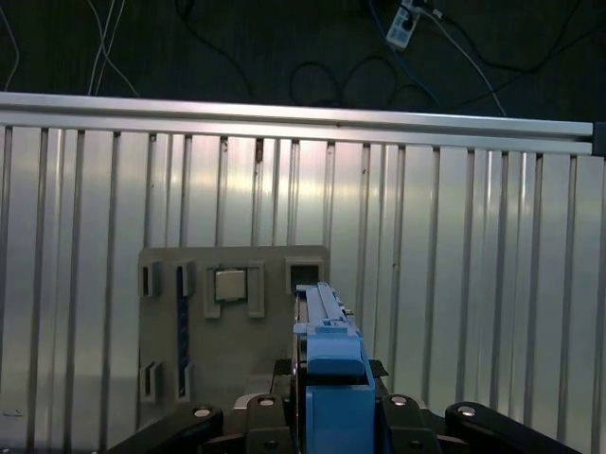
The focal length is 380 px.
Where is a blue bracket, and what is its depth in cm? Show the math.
Location: (339, 410)
Edge pixels: (307, 371), (369, 365)
Size in the image = sqrt((369 - 307)^2 + (371 - 365)^2) = 62 px
Real size ≈ 2.1 cm
Depth = focal length * real size / size in the image = 380 * 2.1 / 62 = 12.9 cm
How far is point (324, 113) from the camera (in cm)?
42.0
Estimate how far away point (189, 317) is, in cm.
40.8
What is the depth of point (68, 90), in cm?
125.0
